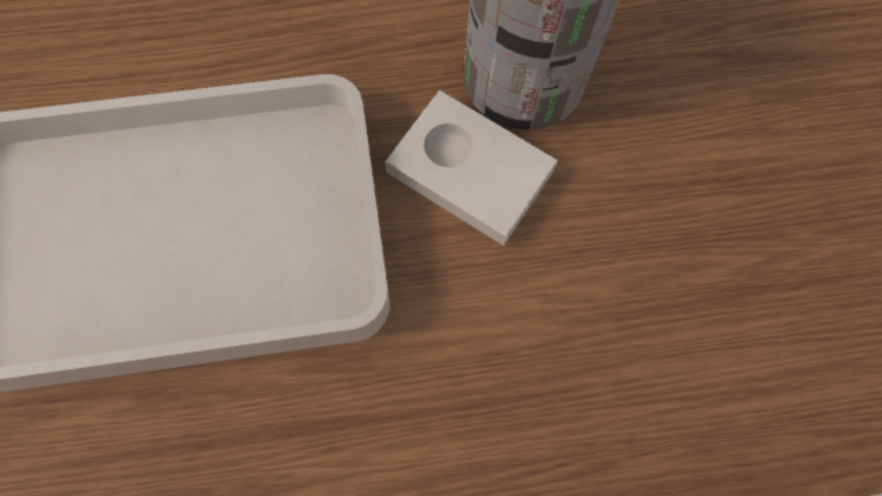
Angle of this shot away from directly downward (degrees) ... 19°
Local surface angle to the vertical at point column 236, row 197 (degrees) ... 90°
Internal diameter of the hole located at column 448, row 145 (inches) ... 1.0 in
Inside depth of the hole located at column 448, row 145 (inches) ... 0.4 in
